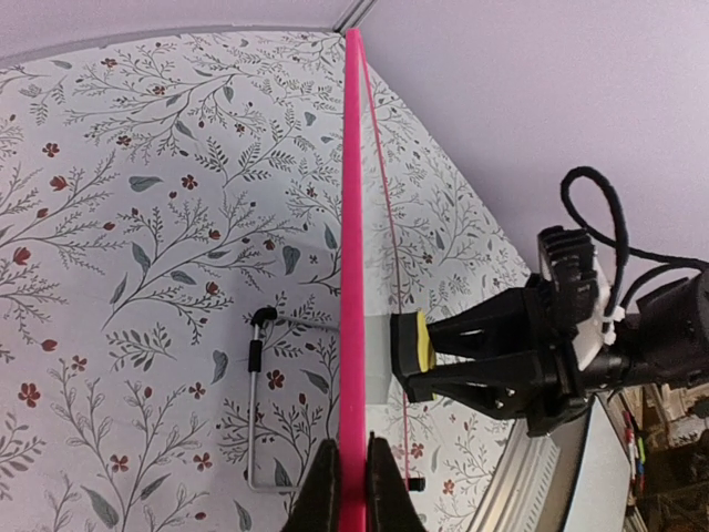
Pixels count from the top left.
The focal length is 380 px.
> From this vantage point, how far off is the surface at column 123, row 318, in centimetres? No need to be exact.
25 cm
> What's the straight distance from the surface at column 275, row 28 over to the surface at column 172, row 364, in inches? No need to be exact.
23 in
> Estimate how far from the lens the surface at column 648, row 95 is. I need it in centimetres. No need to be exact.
46 cm
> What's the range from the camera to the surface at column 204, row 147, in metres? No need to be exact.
0.36 m
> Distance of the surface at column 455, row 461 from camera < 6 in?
No
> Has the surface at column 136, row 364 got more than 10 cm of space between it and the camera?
Yes
